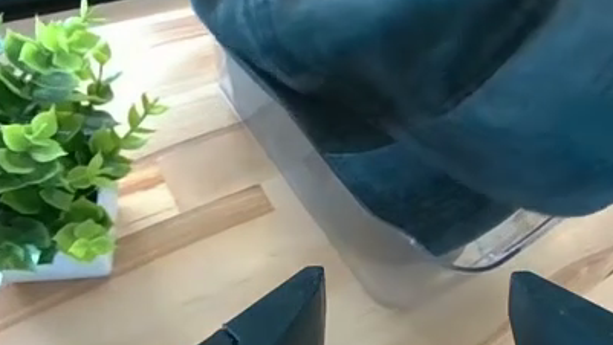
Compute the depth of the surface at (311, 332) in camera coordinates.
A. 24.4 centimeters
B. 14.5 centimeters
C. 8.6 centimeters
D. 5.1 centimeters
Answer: C. 8.6 centimeters
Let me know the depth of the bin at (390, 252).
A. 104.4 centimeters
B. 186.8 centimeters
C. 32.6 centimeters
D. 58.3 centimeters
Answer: C. 32.6 centimeters
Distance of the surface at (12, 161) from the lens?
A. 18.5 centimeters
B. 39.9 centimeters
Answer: A. 18.5 centimeters
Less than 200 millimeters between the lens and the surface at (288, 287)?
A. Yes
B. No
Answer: A. Yes
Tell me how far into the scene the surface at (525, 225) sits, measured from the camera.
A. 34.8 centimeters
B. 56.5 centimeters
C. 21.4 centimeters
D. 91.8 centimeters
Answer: A. 34.8 centimeters
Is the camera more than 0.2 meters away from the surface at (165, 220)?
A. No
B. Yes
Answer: B. Yes
